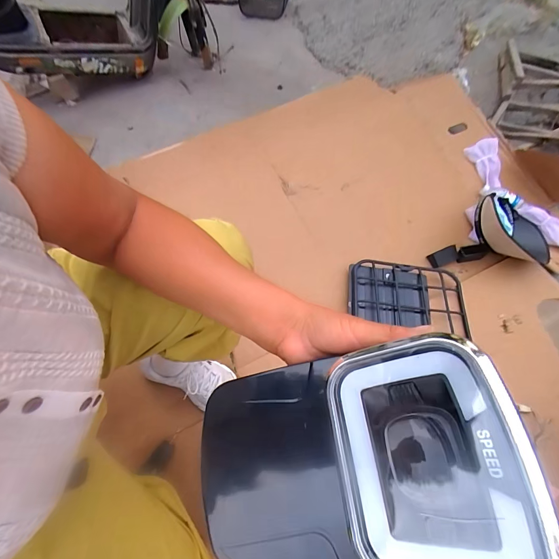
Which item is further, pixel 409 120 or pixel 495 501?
pixel 409 120

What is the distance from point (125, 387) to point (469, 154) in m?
1.302

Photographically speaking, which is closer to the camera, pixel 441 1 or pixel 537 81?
pixel 537 81

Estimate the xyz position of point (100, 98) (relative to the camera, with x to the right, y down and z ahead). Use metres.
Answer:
(-0.686, -0.683, 1.206)

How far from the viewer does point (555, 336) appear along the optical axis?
0.872 metres

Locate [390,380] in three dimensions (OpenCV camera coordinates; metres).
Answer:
(0.076, 0.070, 0.218)

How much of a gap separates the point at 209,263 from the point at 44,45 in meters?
1.270

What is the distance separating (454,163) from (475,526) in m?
1.219

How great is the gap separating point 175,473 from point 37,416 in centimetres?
54.1

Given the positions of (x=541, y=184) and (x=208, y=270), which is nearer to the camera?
(x=208, y=270)

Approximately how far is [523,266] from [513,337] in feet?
0.723

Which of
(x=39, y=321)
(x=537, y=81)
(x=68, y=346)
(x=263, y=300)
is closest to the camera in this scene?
(x=39, y=321)

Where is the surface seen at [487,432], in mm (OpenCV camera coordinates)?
(116, 86, 179)

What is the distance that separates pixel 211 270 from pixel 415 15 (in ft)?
6.368

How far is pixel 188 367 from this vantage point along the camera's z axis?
671 mm

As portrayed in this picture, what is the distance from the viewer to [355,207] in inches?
39.92

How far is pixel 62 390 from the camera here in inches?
9.27

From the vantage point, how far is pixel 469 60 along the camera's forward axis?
1.483m

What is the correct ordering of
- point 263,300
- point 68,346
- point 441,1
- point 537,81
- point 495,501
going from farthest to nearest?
point 441,1 > point 537,81 > point 263,300 > point 68,346 > point 495,501

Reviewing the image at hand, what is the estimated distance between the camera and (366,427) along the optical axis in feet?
0.722

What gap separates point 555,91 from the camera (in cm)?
134.6

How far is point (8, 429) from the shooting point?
19.7 centimetres

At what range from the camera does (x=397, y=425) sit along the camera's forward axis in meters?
0.210
